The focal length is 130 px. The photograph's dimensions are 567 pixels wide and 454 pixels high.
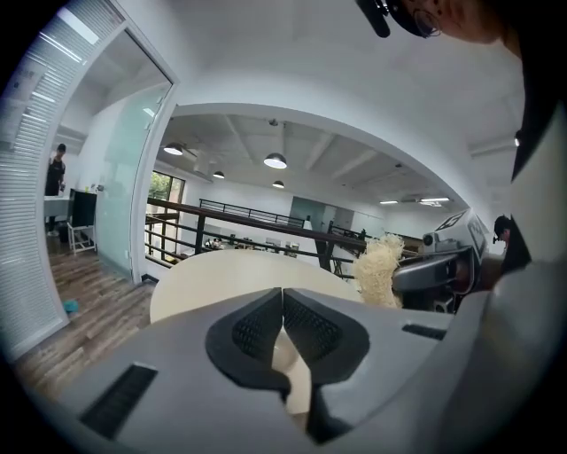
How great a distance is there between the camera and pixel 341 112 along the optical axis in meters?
1.094

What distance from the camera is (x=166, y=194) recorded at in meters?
4.893

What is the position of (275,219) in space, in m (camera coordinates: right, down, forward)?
(-0.366, -0.212, 7.189)

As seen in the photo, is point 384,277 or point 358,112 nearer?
point 384,277

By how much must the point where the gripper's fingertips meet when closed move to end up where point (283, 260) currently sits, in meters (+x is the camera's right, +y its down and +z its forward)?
(0.008, 0.226, 0.877)

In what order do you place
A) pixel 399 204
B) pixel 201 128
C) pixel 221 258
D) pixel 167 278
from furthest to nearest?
1. pixel 399 204
2. pixel 201 128
3. pixel 221 258
4. pixel 167 278

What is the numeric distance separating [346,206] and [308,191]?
2269mm

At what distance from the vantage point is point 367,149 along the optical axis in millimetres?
3419

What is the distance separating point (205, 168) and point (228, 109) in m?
3.806

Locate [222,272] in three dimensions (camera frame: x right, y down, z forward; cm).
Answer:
(-30.0, 25.1, 62.5)

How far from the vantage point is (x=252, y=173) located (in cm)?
674.3

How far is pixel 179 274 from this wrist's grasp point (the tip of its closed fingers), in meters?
0.632

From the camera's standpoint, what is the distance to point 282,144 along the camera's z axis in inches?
175.07

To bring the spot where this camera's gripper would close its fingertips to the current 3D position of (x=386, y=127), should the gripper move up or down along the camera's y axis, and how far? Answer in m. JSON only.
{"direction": "up", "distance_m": 1.176}

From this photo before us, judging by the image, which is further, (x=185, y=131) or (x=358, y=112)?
(x=185, y=131)

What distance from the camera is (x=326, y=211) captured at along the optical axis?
7.122 meters

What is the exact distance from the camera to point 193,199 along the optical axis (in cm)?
629.6

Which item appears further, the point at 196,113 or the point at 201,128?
the point at 201,128

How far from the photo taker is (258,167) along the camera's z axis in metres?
6.677

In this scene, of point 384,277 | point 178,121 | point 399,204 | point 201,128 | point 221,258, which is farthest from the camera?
point 399,204

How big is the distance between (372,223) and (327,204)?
3066 mm

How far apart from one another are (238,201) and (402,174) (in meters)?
7.484

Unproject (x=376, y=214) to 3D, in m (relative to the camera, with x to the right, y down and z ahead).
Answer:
(5.469, -0.535, 6.810)

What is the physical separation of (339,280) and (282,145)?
4.923 m

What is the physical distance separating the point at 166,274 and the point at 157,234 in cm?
125.6

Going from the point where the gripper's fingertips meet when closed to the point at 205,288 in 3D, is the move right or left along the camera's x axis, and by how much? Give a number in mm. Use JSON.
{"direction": "left", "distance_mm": 318}

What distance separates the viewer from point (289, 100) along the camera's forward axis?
107.5 centimetres
